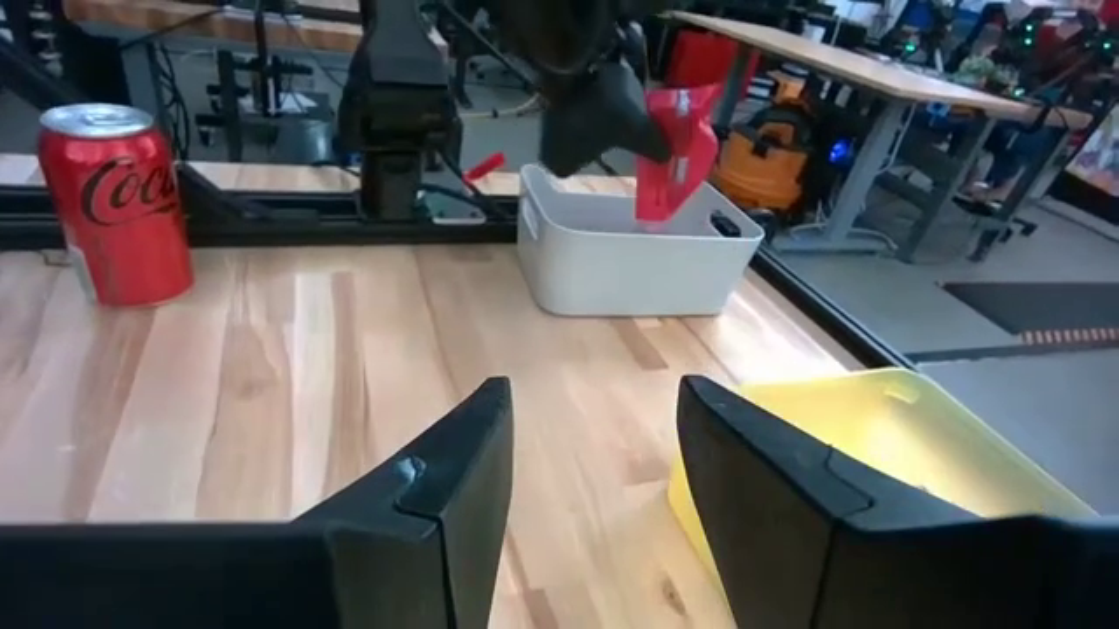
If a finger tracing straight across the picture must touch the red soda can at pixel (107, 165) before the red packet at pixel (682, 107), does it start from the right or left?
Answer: left
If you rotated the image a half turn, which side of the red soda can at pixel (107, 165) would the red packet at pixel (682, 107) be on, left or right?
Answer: left
